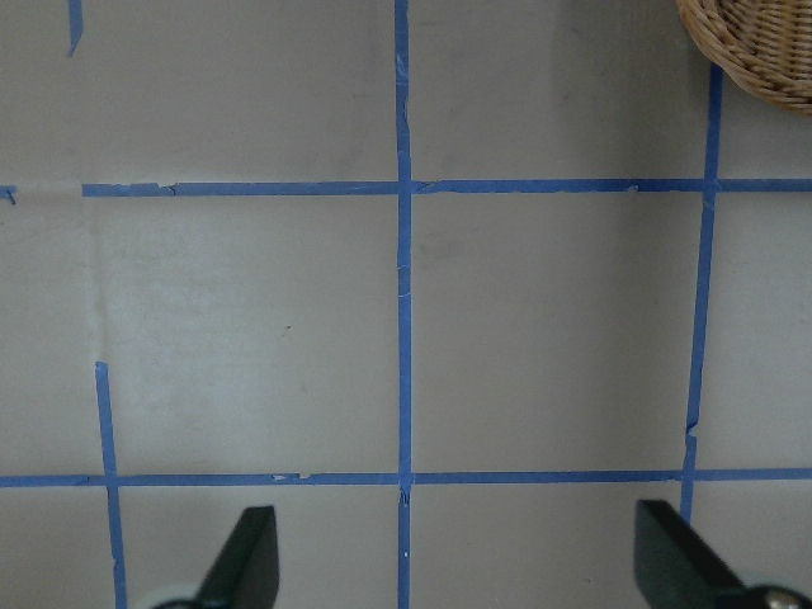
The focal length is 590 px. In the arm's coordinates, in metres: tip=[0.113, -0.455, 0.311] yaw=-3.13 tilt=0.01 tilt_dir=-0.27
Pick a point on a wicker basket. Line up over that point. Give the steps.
Wicker basket: pixel (759, 38)
Where the gripper would land: (427, 341)
Error right in the picture ≈ 0.248 m
Error up in the picture ≈ 0.225 m
Picture right, in the arm's axes = (cos(yaw), sin(yaw)) = (cos(-3.13), sin(-3.13)) = (-1.000, -0.012)
Picture up, in the arm's axes = (-sin(yaw), cos(yaw)) = (0.012, -1.000)
Move = error right × picture right + error up × picture up = 0.248 × (-1.000, -0.012) + 0.225 × (0.012, -1.000) = (-0.245, -0.228) m
New position = tip + move = (0.113, -0.455) + (-0.245, -0.228) = (-0.132, -0.683) m
Length of the move = √((-0.245)² + (-0.228)²) = 0.335 m
Lined up before the move (within 0.02 m)? 0.335 ≥ 0.02, so no
